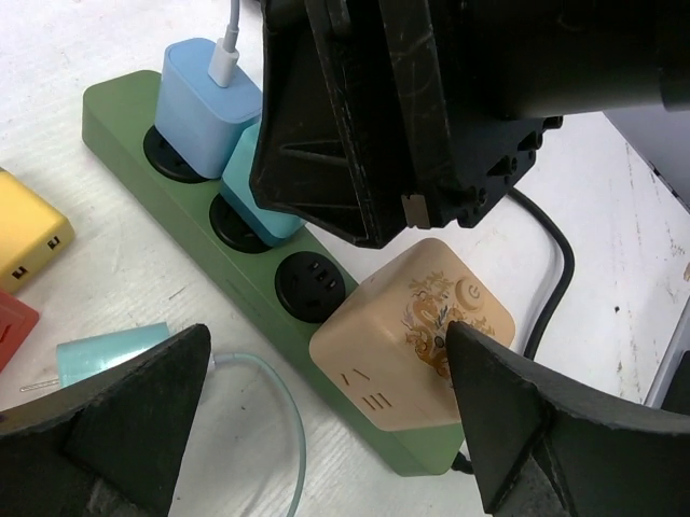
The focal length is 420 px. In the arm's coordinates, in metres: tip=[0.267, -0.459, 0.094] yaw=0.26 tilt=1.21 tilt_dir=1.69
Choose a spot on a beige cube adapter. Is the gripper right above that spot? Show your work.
Beige cube adapter: pixel (415, 334)
Spot straight below the gripper: (316, 338)
Gap right in the picture ≈ 0.025 m
Gap up in the picture ≈ -0.003 m
Picture right, in the arm's axes = (cos(yaw), sin(yaw)) = (cos(0.26), sin(0.26)) = (0.966, 0.257)
Picture up, in the arm's axes = (-sin(yaw), cos(yaw)) = (-0.257, 0.966)
Move = gap right × picture right + gap up × picture up = 0.025 × (0.966, 0.257) + (-0.003) × (-0.257, 0.966) = (0.025, 0.004) m
Goal = tip + move = (0.267, -0.459) + (0.025, 0.004) = (0.292, -0.455) m
Length of the move = √(0.025² + 0.004²) = 0.025 m
Lined up (within 0.02 m)? 0.025 ≥ 0.02, so no
